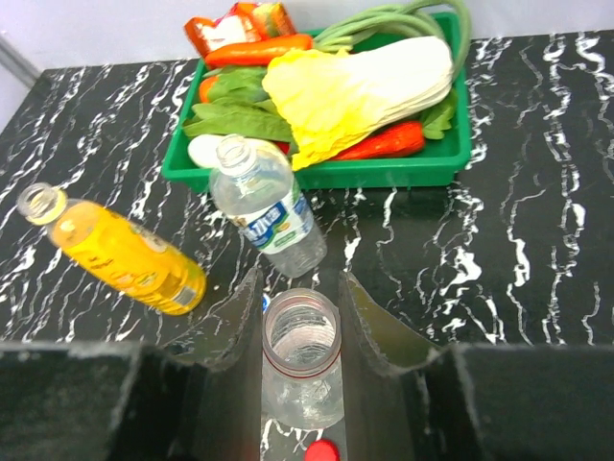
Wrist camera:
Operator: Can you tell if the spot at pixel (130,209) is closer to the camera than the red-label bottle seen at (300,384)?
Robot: no
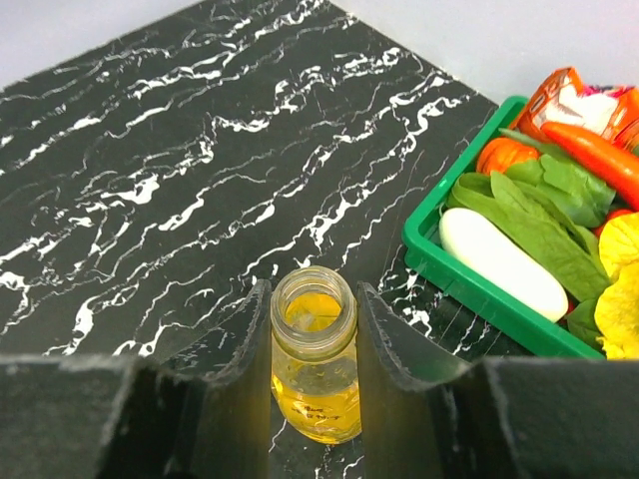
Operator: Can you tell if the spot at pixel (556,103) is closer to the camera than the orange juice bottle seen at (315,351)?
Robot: no
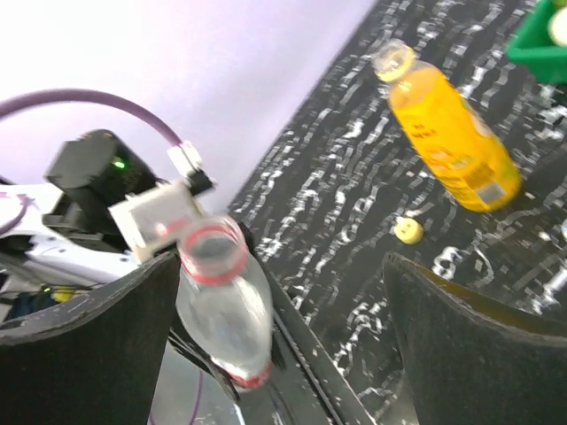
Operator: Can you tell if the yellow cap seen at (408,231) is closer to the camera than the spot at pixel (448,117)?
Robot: no
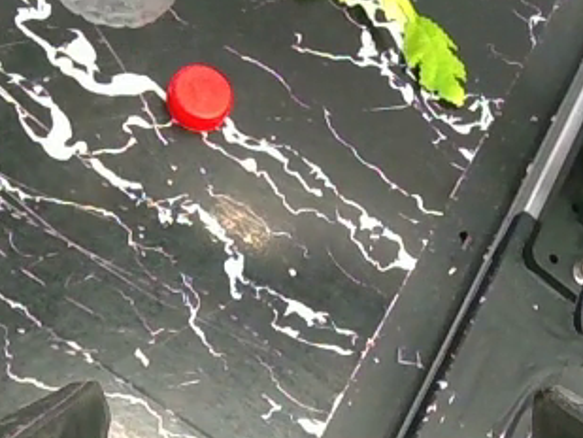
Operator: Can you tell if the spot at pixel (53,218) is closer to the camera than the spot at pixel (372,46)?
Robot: yes
